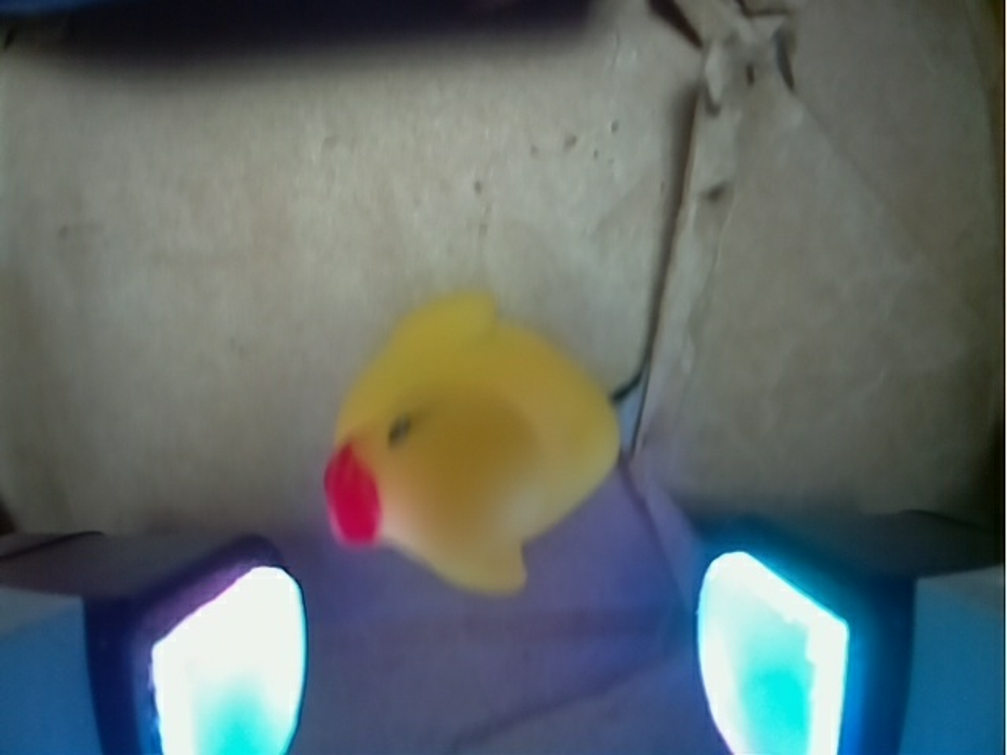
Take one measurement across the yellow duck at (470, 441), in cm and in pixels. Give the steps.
Real span: about 2.9 cm
Edges: (392, 545), (545, 343)
Apparent span = sqrt((545 - 392)^2 + (545 - 343)^2) = 253 px
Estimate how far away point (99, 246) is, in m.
0.066
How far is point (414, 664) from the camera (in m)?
0.075
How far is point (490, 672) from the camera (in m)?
0.075
